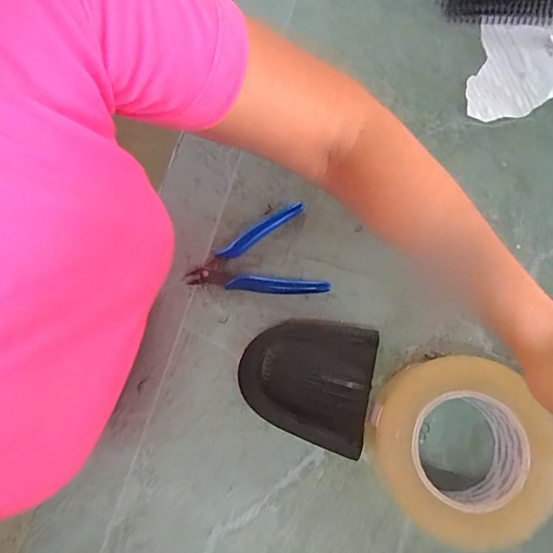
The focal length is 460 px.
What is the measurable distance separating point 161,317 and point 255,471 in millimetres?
152

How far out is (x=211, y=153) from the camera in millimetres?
444

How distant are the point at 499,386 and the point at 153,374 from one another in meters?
0.276

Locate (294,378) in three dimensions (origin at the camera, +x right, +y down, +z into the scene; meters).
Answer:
(0.015, 0.081, 0.364)

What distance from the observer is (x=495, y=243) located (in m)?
0.308

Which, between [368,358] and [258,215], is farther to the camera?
[258,215]

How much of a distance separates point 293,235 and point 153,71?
21.9 cm

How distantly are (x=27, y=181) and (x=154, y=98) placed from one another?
80 millimetres

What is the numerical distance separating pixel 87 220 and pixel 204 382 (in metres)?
0.204

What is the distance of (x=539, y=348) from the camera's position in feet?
1.005

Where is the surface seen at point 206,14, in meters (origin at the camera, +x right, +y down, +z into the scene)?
(-0.035, -0.131, 0.229)

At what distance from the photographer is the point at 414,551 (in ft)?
1.162

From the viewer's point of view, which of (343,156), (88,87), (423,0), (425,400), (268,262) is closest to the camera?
(88,87)

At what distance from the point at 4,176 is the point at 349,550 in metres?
0.348

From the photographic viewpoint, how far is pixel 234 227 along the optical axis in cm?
42.5

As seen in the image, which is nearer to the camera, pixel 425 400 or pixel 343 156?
pixel 343 156

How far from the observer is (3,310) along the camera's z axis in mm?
207

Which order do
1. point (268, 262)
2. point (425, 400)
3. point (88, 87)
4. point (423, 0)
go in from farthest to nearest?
point (423, 0) > point (268, 262) > point (425, 400) > point (88, 87)

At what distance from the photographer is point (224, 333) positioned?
40.3 cm

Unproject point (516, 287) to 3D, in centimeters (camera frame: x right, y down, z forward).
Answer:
(16.2, 0.7, 30.7)

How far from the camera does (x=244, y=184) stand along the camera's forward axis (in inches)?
17.18

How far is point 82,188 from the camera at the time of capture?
221 mm

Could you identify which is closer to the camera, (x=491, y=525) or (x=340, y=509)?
(x=491, y=525)
